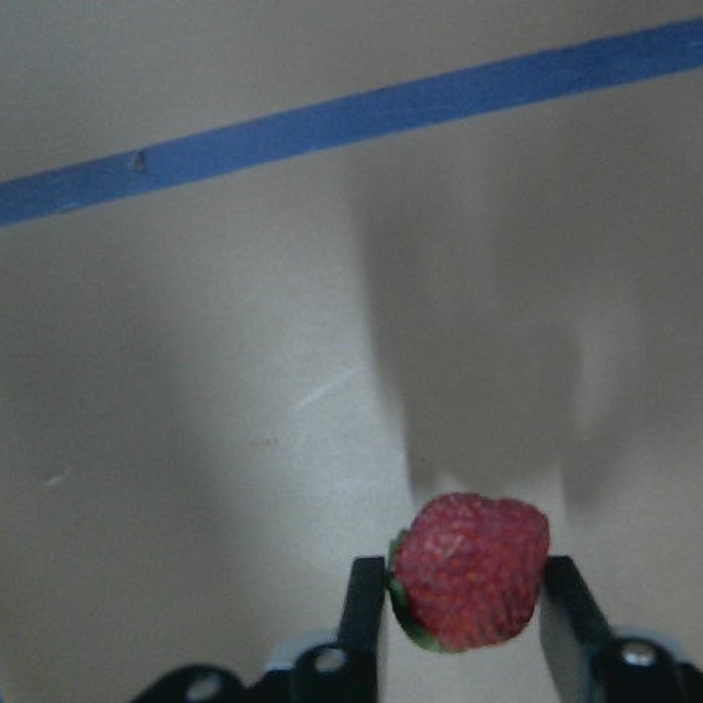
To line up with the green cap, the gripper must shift left.
